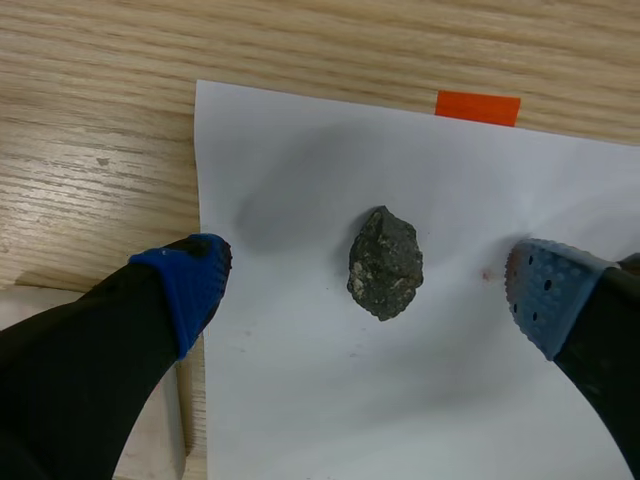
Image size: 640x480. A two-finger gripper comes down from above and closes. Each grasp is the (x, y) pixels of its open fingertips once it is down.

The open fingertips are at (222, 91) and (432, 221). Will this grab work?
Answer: No

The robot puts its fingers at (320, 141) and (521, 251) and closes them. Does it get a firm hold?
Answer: No

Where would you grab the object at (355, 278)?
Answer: [[317, 226], [443, 285]]

